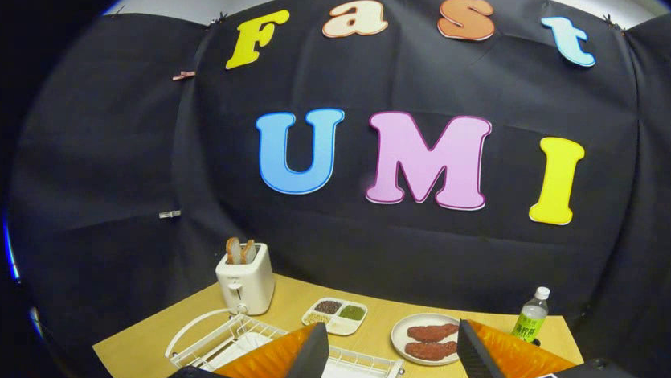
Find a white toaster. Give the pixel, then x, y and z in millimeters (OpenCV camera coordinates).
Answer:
[245, 278], at (-233, 240, 592)

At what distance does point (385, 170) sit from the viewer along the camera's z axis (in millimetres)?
748

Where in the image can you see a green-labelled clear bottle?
(532, 316)

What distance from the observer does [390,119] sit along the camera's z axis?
728 millimetres

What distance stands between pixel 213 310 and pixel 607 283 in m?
1.286

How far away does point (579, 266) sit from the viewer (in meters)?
0.533

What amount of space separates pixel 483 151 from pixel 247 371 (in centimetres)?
74.7

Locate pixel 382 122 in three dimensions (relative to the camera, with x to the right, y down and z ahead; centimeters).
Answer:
(12.9, -22.4, 73.8)

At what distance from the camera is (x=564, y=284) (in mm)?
554

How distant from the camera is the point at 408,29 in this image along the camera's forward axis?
2.273ft

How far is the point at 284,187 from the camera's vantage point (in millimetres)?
878

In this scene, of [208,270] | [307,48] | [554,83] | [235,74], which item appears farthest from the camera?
[208,270]

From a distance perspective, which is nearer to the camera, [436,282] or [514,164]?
[514,164]

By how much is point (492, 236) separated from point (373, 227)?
1.172 ft

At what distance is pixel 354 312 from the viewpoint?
1.989 feet

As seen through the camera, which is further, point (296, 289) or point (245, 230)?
point (245, 230)

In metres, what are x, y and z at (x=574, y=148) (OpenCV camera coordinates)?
(0.678, -0.171, 0.531)

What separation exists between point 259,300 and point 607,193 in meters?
1.099

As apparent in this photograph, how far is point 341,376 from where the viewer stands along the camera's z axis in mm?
376
